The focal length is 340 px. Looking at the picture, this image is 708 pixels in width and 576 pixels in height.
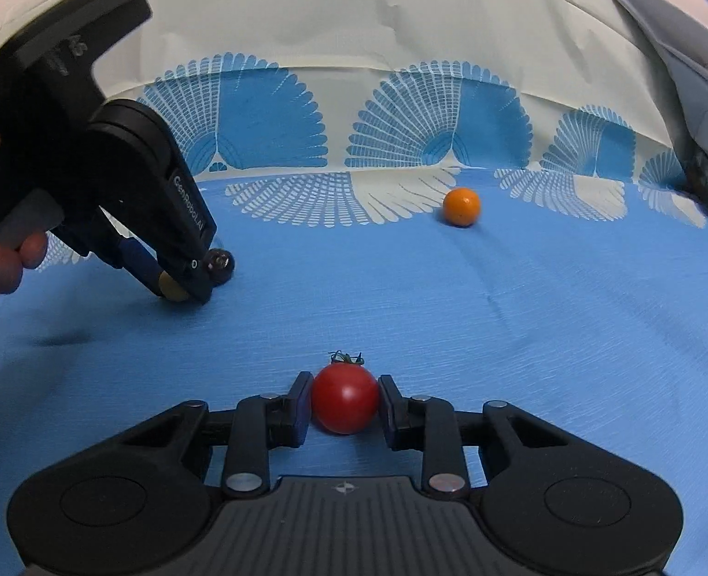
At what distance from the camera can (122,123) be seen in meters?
0.088

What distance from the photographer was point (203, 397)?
157mm

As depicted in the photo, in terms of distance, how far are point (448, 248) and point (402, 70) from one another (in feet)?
0.854

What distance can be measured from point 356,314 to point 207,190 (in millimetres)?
259

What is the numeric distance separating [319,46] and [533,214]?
314 millimetres

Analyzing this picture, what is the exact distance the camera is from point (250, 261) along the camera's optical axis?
253 mm

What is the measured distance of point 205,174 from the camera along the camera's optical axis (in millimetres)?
378

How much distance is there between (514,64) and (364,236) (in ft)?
1.194

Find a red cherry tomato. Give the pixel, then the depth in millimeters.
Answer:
[345, 403], 123 millimeters

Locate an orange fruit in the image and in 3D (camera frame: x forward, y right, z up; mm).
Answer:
(461, 207), at (290, 95, 71)

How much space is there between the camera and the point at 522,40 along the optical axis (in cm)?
36.1

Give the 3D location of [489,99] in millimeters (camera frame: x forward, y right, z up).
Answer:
(393, 184, 255)

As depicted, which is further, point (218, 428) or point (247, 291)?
point (247, 291)

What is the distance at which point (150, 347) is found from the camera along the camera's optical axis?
0.183m

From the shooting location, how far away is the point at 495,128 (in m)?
0.411

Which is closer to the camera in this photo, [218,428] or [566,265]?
[218,428]

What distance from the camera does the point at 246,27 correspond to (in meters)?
0.312

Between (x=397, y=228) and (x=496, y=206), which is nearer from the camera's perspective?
(x=397, y=228)

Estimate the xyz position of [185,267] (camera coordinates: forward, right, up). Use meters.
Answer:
(0.180, -0.095, 0.012)
